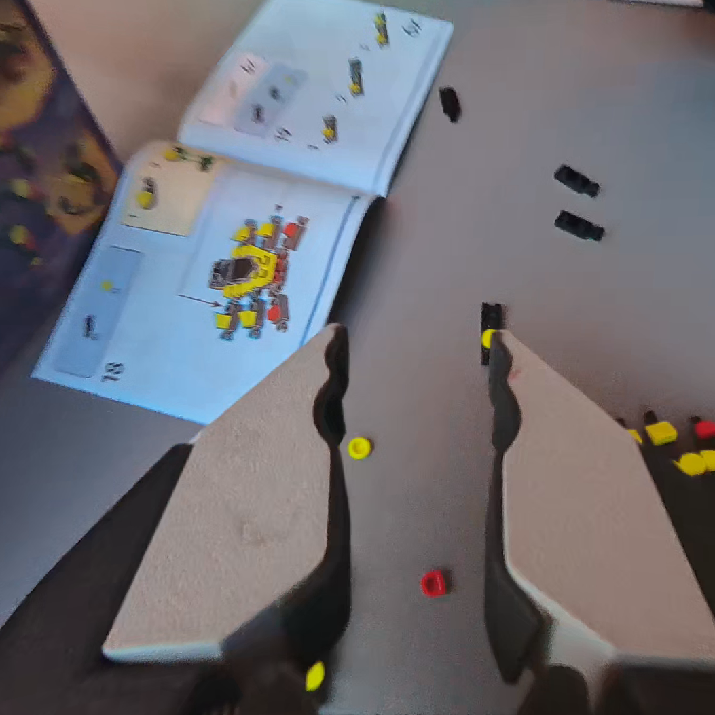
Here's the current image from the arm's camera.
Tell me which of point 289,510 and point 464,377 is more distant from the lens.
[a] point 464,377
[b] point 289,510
[a]

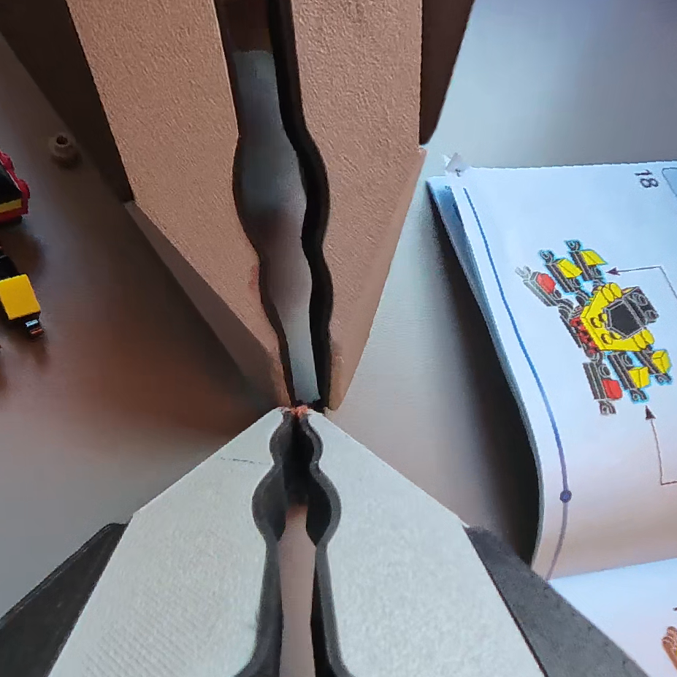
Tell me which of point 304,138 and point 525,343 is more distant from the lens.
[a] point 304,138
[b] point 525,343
[b]

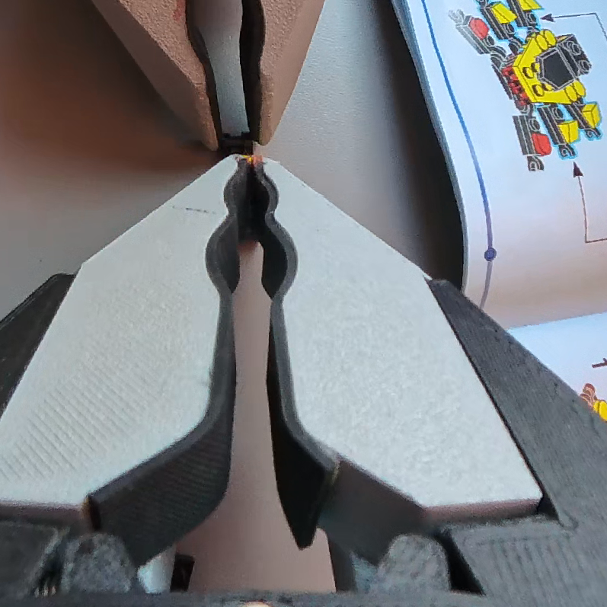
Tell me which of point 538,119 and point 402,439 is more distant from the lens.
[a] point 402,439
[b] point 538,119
[b]

